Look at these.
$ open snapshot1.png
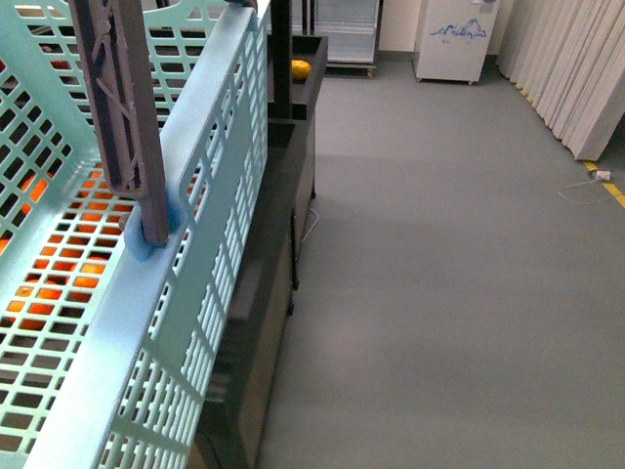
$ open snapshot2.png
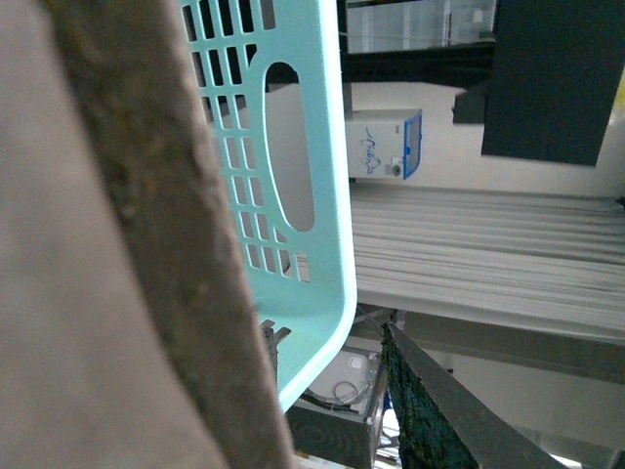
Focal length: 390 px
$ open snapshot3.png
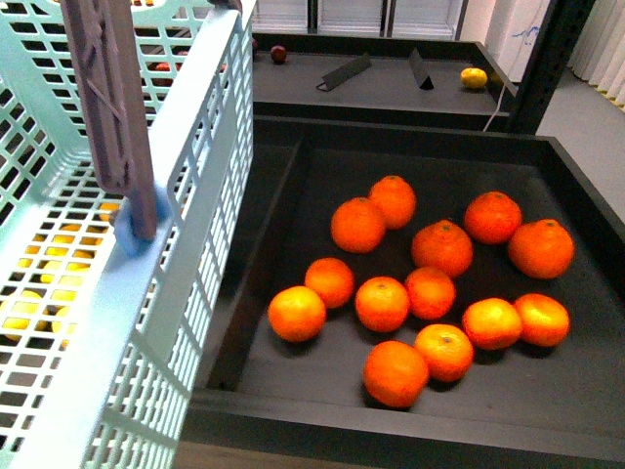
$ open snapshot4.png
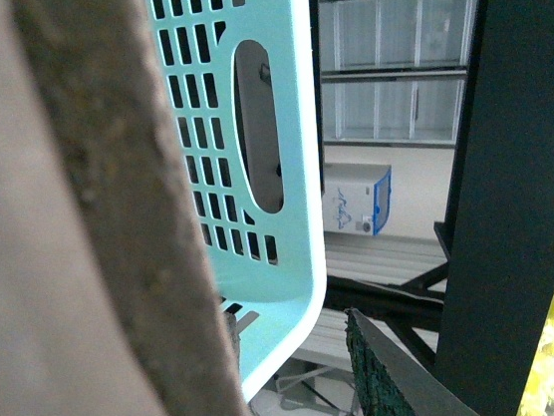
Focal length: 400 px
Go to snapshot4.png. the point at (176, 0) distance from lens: 0.24 m
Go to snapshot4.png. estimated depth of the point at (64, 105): 0.06 m
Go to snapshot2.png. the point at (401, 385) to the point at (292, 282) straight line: 0.23 m
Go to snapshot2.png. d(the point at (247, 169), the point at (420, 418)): 0.22 m
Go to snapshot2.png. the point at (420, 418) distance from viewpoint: 0.08 m
